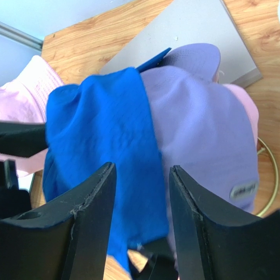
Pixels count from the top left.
[INFO] the spot at [47, 133] distance to camera: 18.2 centimetres.
[INFO] distance from camera to the lavender cap at [205, 122]: 17.6 centimetres.
[INFO] depth gap the spot at [92, 33] vs the spot at [67, 242]: 60.5 centimetres.
[INFO] closest to lens, the spot at [193, 212] or the spot at [217, 123]: The spot at [193, 212].
[INFO] the spot at [63, 239] camera depth: 5.9 centimetres.
[INFO] true distance the lavender cap at [205, 122] to the spot at [47, 133]: 11.4 centimetres.
[INFO] camera depth of the spot at [90, 28]: 67.6 centimetres.
